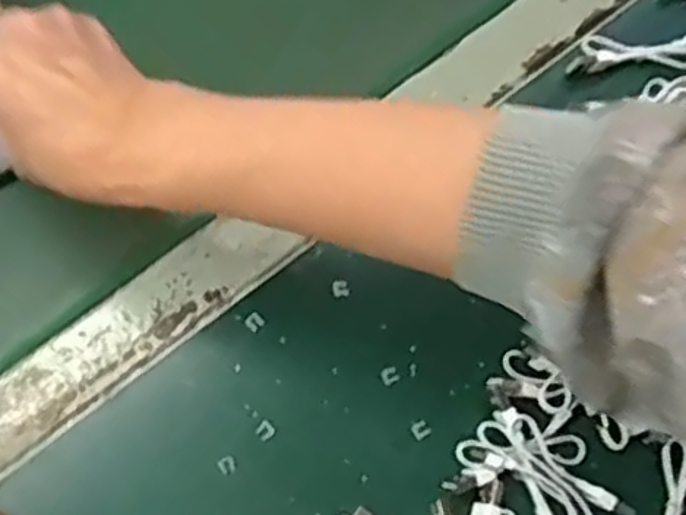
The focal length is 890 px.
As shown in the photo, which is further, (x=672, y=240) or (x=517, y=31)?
(x=517, y=31)

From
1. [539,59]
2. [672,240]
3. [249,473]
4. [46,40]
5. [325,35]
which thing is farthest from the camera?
[325,35]

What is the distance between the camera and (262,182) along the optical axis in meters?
0.35

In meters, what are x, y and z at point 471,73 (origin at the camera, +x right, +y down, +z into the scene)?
(0.070, -0.101, 0.514)

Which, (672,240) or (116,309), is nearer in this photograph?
(672,240)

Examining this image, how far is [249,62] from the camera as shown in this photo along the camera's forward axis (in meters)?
0.64

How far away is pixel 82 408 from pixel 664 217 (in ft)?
0.89

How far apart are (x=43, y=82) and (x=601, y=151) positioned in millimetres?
225

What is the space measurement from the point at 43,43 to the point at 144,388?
6.59 inches

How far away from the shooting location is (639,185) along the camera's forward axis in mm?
315

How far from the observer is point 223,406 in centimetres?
42.7

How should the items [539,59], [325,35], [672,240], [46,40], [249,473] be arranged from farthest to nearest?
[325,35] > [539,59] > [249,473] > [46,40] > [672,240]

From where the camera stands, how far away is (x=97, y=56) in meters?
0.39

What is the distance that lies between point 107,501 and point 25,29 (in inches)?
8.49

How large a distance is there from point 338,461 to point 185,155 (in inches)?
6.62

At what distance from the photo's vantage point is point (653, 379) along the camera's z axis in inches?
12.91

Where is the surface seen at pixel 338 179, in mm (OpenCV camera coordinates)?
(-2, -30, 351)

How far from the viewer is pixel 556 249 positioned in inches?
12.57

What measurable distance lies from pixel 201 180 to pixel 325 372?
13.0cm

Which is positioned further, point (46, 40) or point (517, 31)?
point (517, 31)

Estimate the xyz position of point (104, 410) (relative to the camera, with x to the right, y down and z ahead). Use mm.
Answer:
(-116, 75, 421)

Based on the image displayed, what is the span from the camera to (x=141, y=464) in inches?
16.16

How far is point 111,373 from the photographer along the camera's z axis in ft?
1.41
